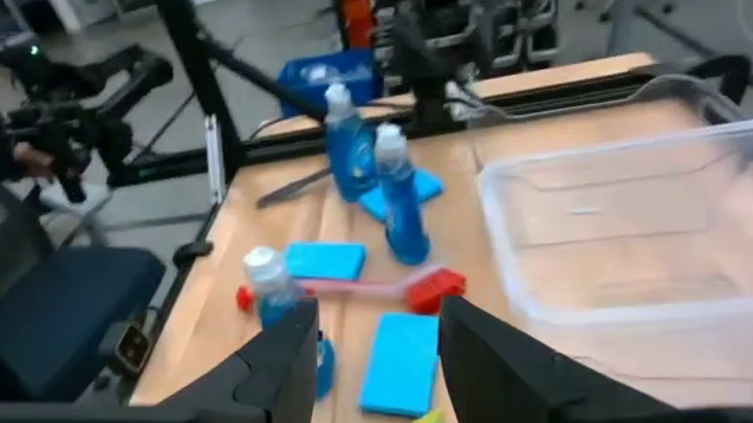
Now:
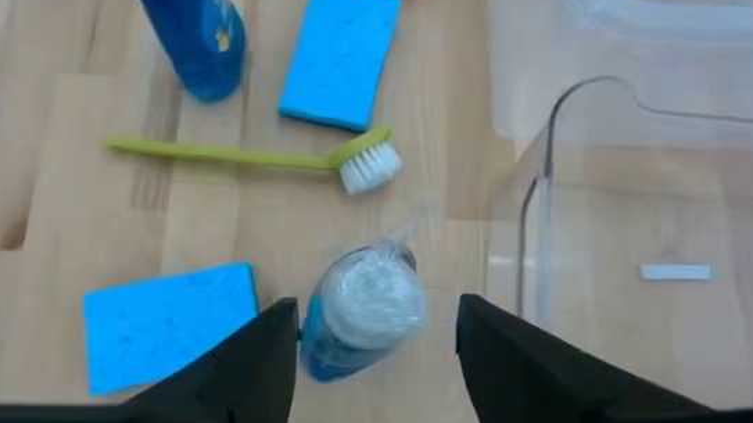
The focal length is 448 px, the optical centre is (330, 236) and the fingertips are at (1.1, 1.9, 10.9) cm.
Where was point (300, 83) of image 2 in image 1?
[374, 383]
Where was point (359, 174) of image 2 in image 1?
out of view
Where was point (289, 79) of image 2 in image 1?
[365, 382]
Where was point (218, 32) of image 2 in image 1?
[315, 354]
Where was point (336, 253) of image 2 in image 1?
out of view
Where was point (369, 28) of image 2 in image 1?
[421, 340]
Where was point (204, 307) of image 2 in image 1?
out of view
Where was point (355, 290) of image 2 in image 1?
out of view
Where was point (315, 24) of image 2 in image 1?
[382, 342]
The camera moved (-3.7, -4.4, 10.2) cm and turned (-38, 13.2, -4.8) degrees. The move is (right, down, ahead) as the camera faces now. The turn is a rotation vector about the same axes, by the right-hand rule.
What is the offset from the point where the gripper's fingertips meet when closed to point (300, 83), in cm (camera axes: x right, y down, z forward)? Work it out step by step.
In image 1: (374, 383)
Lens distortion: small
Corrected for the turn = (374, 383) rotated by (38, -13.2, 4.8) degrees = (267, 72)
Shift in x = 267 - 300 = -33 px
Pixels from centre = 267 - 330 = -63 px
Depth = (focal length * move right - pixels from centre * move ahead) / shift = (448 * (-3.7) - (-63) * 10.2) / (-33) = (-1657.6 - (-642.6)) / (-33) = -1015 / (-33) = 30.8 cm
Right of the camera = (x - centre x) * depth / focal length = (300 - 330) * 30.8 / 448 = -2.1 cm
Down from the camera = (y - centre y) * depth / focal length = (83 - 236) * 30.8 / 448 = -10.5 cm
Offset = (right, down, depth) - fingertips = (-2.1, -10.5, 30.8) - (1.1, 1.9, 10.9) = (-3.2, -12.4, 19.9) cm
If I closed now, would that point be between the fingertips? no
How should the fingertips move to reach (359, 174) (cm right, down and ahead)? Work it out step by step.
In image 1: out of view, so can't triangulate
Depth: about 27.9 cm
Right of the camera = (x - centre x) * depth / focal length = (359 - 330) * 27.9 / 448 = 1.8 cm
Down from the camera = (y - centre y) * depth / focal length = (174 - 236) * 27.9 / 448 = -3.9 cm
Offset = (right, down, depth) - fingertips = (1.8, -3.9, 27.9) - (1.1, 1.9, 10.9) = (0.7, -5.8, 17.0) cm
If I closed now, would that point be between the fingertips? no
